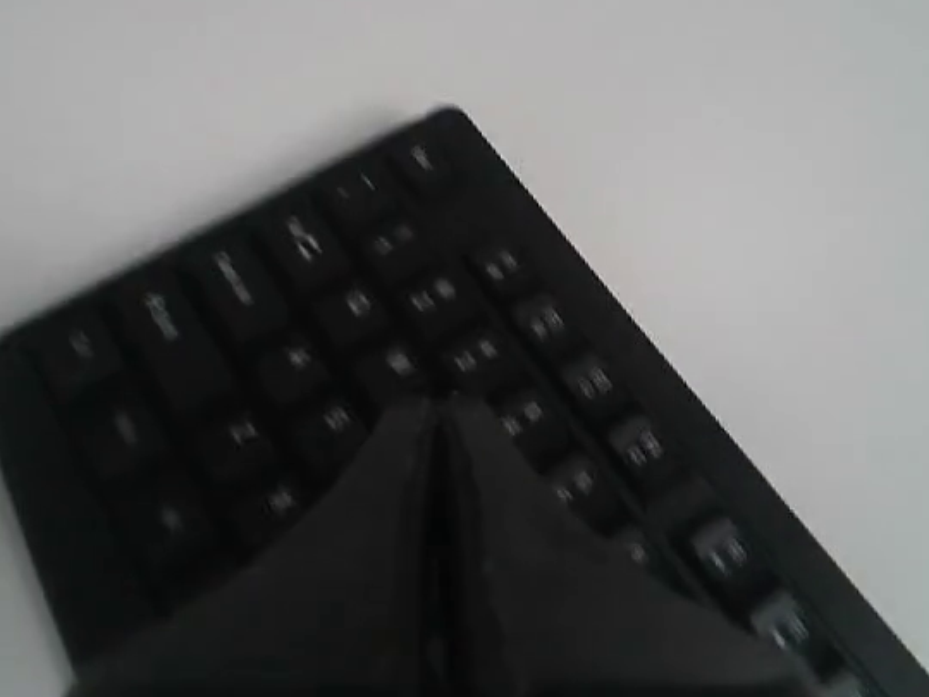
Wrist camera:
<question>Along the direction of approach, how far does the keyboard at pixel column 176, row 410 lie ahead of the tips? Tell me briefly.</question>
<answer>That'd be 7.1 cm.</answer>
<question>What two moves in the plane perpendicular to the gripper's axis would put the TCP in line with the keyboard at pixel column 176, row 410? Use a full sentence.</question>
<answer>Move the gripper 5.8 cm to the left and 2.6 cm down.</answer>
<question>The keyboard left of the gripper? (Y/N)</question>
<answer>Y.</answer>
